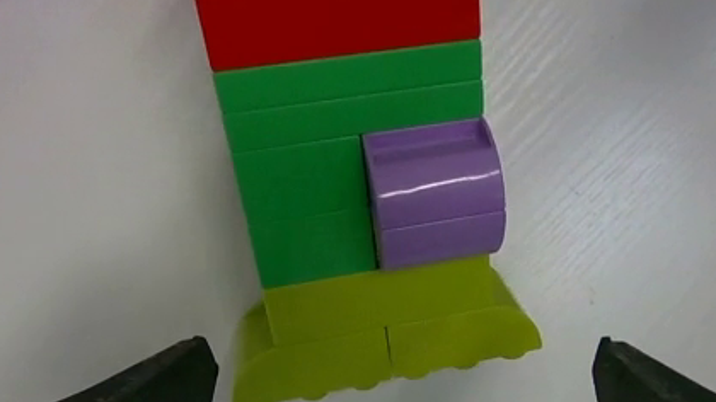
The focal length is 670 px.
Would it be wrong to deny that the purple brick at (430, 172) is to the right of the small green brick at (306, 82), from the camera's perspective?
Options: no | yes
yes
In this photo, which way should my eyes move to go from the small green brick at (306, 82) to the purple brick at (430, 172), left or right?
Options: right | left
right
